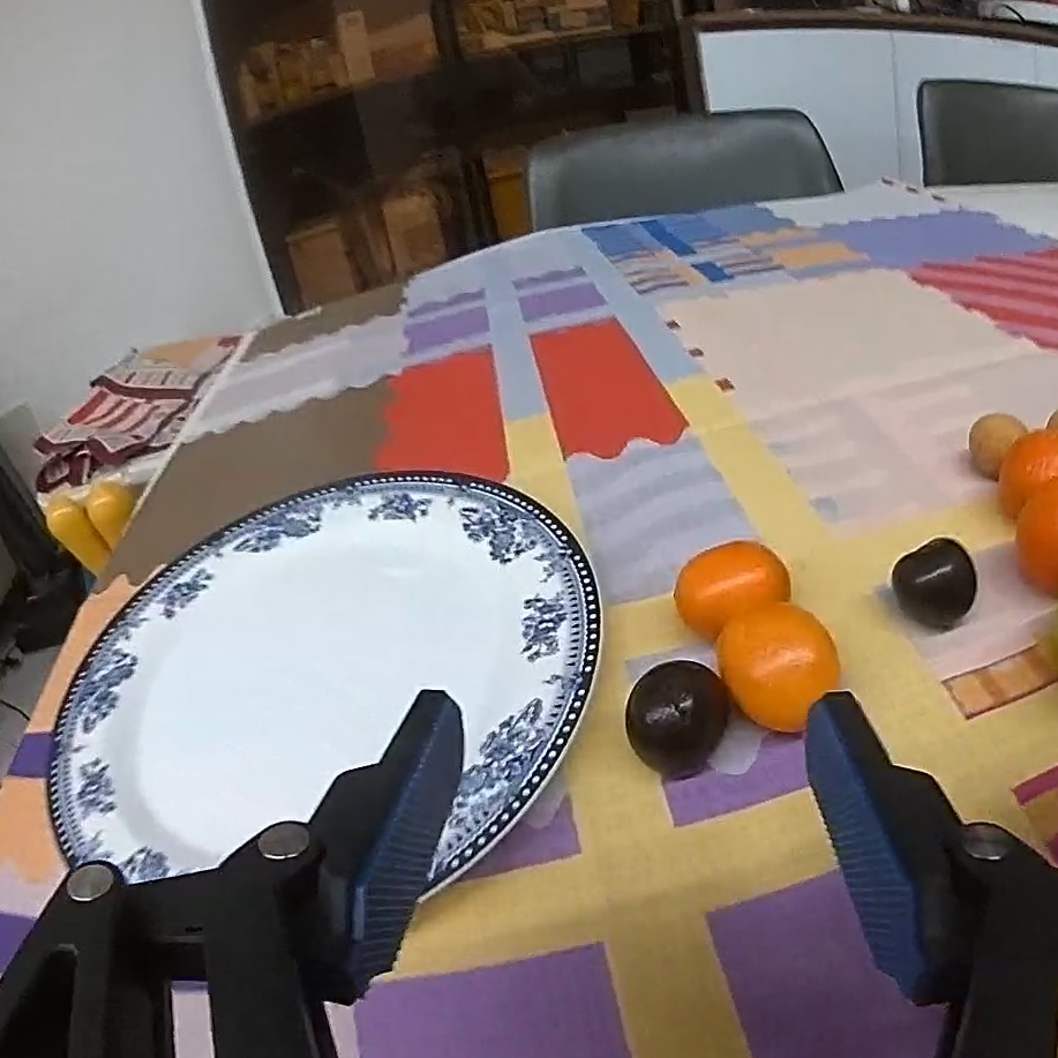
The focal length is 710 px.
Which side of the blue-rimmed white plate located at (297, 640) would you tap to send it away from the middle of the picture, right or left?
right
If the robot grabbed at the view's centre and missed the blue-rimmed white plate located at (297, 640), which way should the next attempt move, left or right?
left
